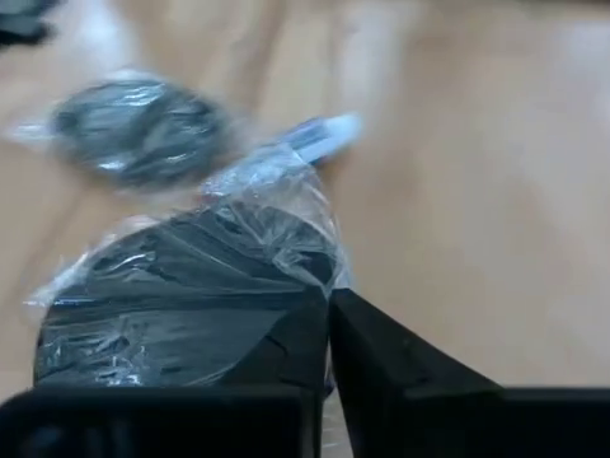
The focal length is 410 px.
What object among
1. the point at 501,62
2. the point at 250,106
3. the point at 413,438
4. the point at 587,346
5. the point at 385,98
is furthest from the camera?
the point at 501,62

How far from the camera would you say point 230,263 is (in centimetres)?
13.7

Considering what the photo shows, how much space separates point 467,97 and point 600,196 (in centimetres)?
10.5

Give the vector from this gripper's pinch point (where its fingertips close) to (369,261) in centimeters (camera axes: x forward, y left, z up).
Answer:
(7.3, -2.3, 0.5)

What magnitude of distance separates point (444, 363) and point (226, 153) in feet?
0.567

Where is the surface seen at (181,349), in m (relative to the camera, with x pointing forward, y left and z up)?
(0.120, 0.037, -0.036)

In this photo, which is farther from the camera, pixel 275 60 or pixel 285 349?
pixel 275 60

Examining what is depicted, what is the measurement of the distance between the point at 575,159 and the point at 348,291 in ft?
0.721

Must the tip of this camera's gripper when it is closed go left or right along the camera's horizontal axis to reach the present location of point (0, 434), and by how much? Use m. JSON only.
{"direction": "left", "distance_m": 0.031}

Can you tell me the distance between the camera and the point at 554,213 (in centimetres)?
21.9

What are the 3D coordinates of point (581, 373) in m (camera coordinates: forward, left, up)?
(0.159, -0.104, -0.054)

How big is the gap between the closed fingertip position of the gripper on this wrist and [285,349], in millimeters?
41

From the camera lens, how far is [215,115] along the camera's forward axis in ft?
0.729

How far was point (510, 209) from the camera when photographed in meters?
0.216

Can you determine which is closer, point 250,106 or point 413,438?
point 413,438

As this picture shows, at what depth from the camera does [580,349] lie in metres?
0.166

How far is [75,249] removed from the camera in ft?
0.548

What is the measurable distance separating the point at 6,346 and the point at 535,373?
19.1 cm

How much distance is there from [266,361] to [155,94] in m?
0.203

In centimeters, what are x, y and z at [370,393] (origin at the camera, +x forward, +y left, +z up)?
(7.1, -1.1, -2.8)

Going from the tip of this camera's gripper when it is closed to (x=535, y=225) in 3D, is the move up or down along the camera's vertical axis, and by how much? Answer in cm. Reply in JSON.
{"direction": "up", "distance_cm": 2.1}

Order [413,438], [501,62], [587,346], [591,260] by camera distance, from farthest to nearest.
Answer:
[501,62]
[591,260]
[587,346]
[413,438]

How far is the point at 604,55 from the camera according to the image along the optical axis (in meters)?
0.361

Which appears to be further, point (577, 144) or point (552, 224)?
point (577, 144)

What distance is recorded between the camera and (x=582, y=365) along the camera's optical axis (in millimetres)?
161

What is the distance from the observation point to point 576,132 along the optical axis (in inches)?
10.77

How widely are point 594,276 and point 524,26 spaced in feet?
0.963
